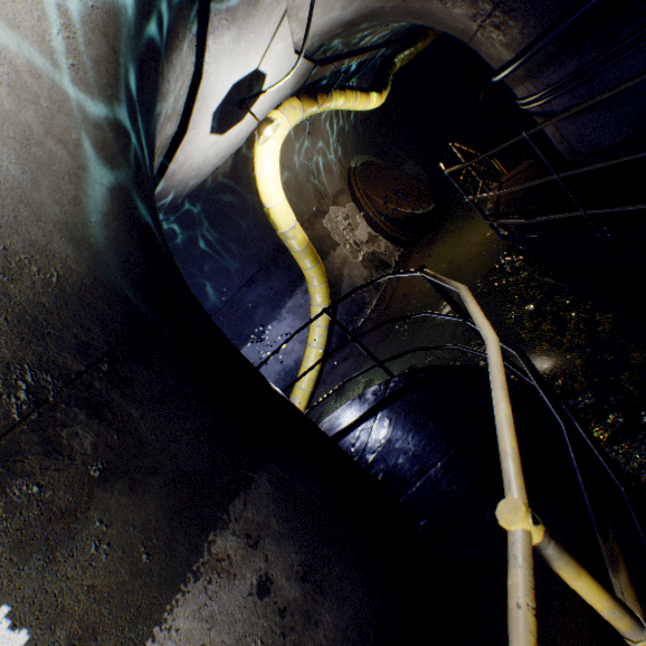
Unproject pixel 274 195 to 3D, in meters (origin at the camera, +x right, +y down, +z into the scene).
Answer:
(-0.77, -2.08, 5.81)

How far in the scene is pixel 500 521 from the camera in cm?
77

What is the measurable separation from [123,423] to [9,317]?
590 mm

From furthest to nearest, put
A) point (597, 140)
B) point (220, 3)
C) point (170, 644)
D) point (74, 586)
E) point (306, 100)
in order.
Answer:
point (306, 100) > point (597, 140) > point (220, 3) > point (170, 644) > point (74, 586)

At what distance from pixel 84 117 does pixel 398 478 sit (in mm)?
3247

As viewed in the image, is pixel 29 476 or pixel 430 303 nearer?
pixel 29 476

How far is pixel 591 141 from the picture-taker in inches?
170

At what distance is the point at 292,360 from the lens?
8198 millimetres

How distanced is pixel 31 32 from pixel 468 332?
5.84 m

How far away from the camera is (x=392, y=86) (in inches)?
484

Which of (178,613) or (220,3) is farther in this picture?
(220,3)

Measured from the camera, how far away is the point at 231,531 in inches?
67.5

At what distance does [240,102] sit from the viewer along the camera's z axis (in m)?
4.55

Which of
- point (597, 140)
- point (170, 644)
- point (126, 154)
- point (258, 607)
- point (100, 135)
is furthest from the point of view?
point (597, 140)

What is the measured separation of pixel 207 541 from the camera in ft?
5.34

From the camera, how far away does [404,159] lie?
12.9 meters

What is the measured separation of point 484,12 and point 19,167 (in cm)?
489

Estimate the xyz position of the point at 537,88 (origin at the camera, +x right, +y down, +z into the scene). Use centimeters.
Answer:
(269, -293, 437)

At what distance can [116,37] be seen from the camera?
205 centimetres

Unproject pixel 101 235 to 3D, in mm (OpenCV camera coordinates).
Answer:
(-1094, -436, 1808)

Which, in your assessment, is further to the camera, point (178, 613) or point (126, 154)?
point (126, 154)

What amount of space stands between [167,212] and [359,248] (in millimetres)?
4924

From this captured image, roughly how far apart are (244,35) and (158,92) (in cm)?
129
